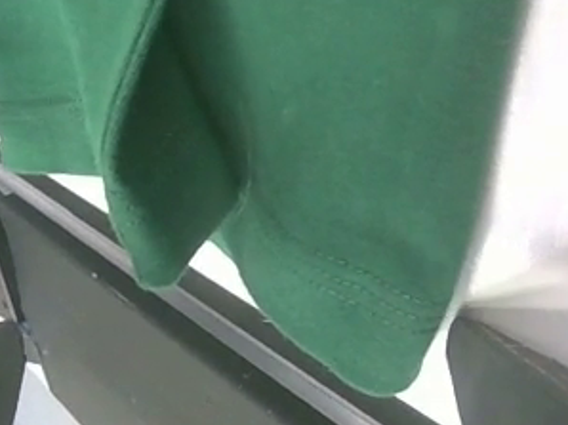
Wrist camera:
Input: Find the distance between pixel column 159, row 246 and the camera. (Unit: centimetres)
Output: 15.4 centimetres
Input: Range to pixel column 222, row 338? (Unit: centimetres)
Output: 23.8 centimetres
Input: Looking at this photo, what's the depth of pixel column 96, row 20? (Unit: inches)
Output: 6.4 inches
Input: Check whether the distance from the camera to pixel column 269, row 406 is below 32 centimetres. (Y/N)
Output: Y
